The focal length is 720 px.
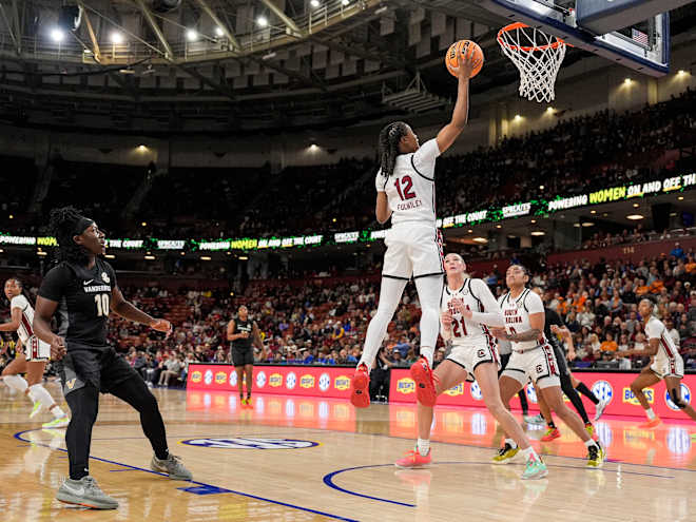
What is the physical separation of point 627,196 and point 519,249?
5.89 metres

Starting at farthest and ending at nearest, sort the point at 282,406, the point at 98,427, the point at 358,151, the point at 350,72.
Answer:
the point at 358,151 > the point at 350,72 > the point at 282,406 > the point at 98,427

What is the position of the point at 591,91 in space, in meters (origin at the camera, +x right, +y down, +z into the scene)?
(10.40, -7.26, 30.86)

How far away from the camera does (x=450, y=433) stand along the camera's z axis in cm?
1002

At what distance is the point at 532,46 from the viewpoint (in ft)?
27.3

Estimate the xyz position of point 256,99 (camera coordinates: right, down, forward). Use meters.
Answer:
(-4.64, -8.20, 36.66)

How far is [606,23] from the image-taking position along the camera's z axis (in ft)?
20.4

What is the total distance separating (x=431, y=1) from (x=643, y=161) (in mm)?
9295

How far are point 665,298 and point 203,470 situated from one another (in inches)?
636

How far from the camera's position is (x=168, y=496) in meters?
4.70

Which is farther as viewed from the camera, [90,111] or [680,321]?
[90,111]

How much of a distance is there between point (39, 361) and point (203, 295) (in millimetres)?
29823

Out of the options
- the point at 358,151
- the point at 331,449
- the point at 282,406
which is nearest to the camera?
the point at 331,449

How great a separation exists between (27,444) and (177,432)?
6.95 feet

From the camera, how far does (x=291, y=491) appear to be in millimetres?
5000

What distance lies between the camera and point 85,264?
4.99m

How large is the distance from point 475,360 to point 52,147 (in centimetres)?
4074

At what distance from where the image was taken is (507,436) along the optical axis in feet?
23.4

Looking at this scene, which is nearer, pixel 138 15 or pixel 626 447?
pixel 626 447

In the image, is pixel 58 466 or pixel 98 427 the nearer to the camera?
pixel 58 466

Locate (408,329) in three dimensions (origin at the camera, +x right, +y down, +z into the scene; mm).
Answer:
(2132, 2410, 25359)

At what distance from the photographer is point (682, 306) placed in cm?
1823

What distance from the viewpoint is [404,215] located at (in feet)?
19.0
